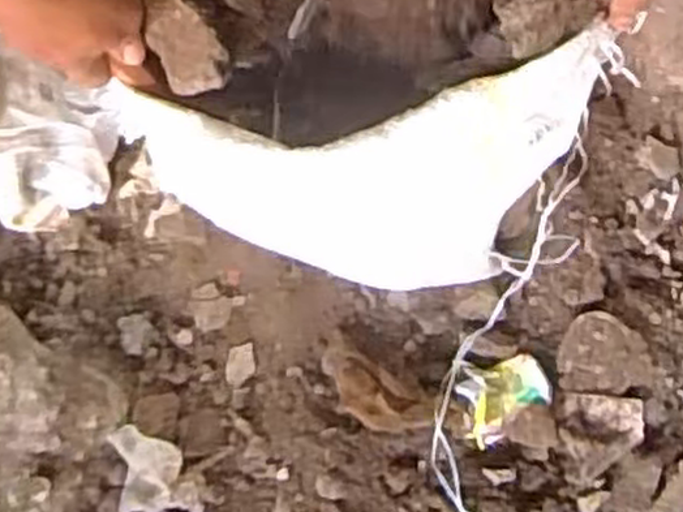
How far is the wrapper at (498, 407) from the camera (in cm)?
98.2
